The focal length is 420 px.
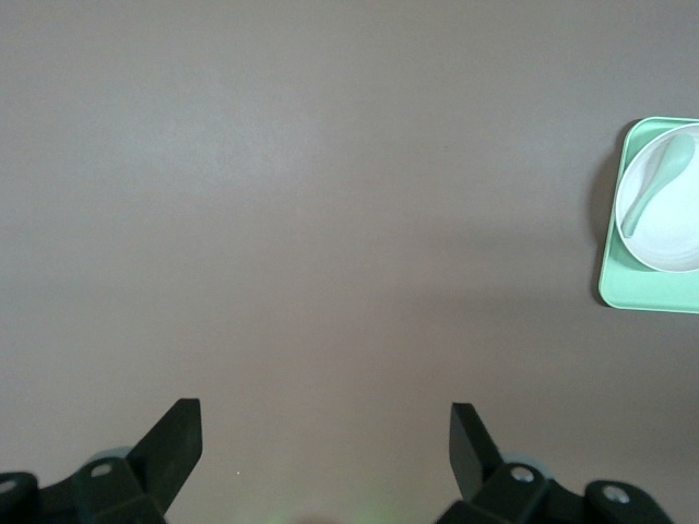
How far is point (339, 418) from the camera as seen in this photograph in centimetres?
65.5

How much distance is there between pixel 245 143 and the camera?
58.3 cm

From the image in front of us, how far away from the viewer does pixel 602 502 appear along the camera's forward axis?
9.5 cm

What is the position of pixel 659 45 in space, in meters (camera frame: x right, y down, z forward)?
(0.399, -0.289, 0.548)

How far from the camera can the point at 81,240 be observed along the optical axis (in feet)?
2.012

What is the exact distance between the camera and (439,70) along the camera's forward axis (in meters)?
0.560

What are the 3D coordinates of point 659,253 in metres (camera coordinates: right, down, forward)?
(0.425, -0.018, 0.583)

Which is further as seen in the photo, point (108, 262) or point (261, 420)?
point (261, 420)

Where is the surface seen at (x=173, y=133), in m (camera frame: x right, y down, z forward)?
(-0.249, -0.184, 0.583)

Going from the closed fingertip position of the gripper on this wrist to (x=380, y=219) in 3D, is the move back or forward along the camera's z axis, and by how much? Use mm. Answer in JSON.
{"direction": "forward", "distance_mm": 433}

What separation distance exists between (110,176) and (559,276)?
656 mm

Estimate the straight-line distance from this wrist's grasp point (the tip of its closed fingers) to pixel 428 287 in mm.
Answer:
467

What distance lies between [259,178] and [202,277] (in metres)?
0.168

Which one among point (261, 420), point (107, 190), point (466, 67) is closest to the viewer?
point (466, 67)

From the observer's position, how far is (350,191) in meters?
0.591

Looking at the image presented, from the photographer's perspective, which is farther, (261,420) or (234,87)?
(261,420)

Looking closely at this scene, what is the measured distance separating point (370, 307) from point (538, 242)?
0.841 feet

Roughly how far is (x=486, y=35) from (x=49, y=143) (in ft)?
2.020

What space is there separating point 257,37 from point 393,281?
0.378 m

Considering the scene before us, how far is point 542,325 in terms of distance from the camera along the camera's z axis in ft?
2.036

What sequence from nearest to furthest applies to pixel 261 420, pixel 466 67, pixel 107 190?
pixel 466 67, pixel 107 190, pixel 261 420

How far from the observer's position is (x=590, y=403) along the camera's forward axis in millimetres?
641

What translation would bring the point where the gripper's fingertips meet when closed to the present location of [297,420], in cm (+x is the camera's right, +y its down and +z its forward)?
(-7.6, 17.8, 49.4)

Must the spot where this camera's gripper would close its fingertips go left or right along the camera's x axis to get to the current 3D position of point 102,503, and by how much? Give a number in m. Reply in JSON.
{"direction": "left", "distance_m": 0.046}

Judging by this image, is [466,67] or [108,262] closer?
[466,67]

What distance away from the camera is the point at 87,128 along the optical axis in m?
0.583

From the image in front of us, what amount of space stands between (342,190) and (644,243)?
42.6 centimetres
